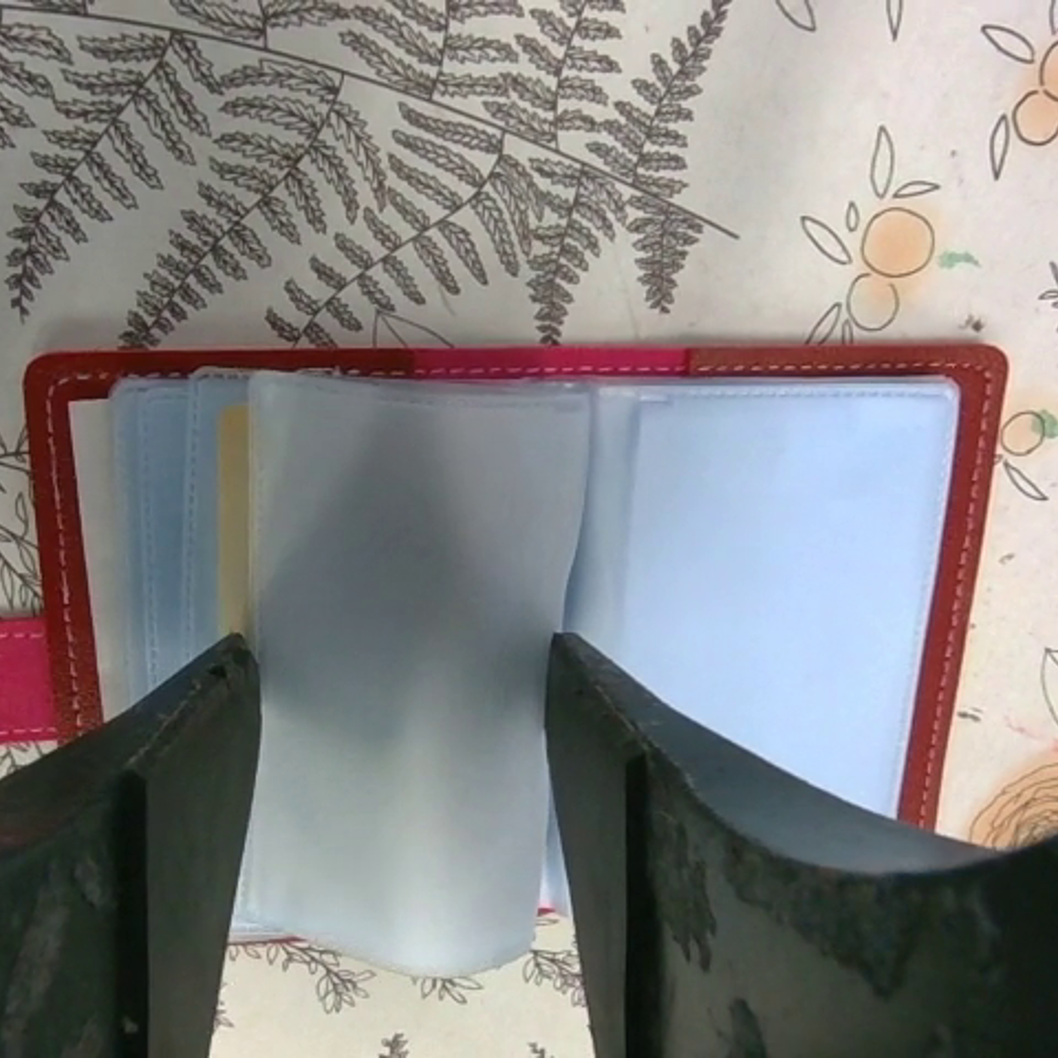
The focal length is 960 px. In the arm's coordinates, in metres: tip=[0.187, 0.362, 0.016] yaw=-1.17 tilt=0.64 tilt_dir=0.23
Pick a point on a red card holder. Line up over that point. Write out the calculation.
Red card holder: pixel (69, 375)
Going straight down, the gripper lands at: (400, 656)
Gap right in the picture ≈ -0.048 m
Gap up in the picture ≈ 0.043 m
Picture right, in the arm's axes = (cos(yaw), sin(yaw)) = (cos(-1.17), sin(-1.17)) = (0.390, -0.921)
Picture up, in the arm's axes = (-sin(yaw), cos(yaw)) = (0.921, 0.390)
Move = gap right × picture right + gap up × picture up = -0.048 × (0.390, -0.921) + 0.043 × (0.921, 0.390) = (0.021, 0.061) m
New position = tip + move = (0.187, 0.362) + (0.021, 0.061) = (0.208, 0.423) m
Distance to move = √(0.021² + 0.061²) = 0.065 m
Lined up already (within 0.02 m)? 0.065 ≥ 0.02, so no
